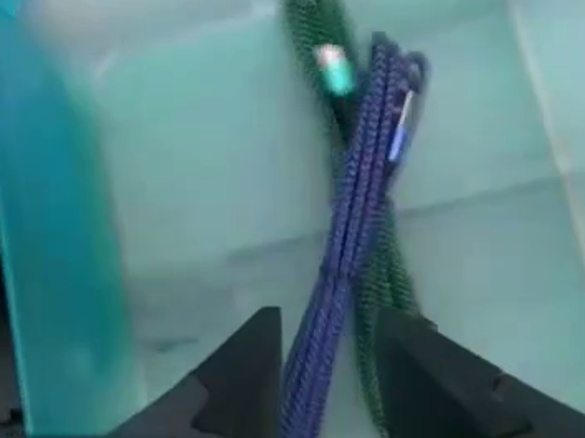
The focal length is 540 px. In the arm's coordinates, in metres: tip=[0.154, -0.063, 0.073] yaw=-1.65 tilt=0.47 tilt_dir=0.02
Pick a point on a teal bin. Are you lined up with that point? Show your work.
Teal bin: at (574, 238)
Where the gripper would land: (325, 324)
Error right in the image: about 0.091 m
Error up in the image: about 0.030 m
Image right, in the arm's axes = (cos(yaw), sin(yaw)) = (cos(-1.65), sin(-1.65)) = (-0.079, -0.997)
Image up, in the arm's axes = (-sin(yaw), cos(yaw)) = (0.997, -0.079)
Move = error right * image right + error up * image up = 0.091 * (-0.079, -0.997) + 0.030 * (0.997, -0.079) = (0.023, -0.093) m
New position = tip + move = (0.154, -0.063) + (0.023, -0.093) = (0.177, -0.156) m
Length of the move = sqrt(0.023^2 + (-0.093)^2) = 0.096 m
Lined up (within 0.02 m)? 0.096 >= 0.02, so no
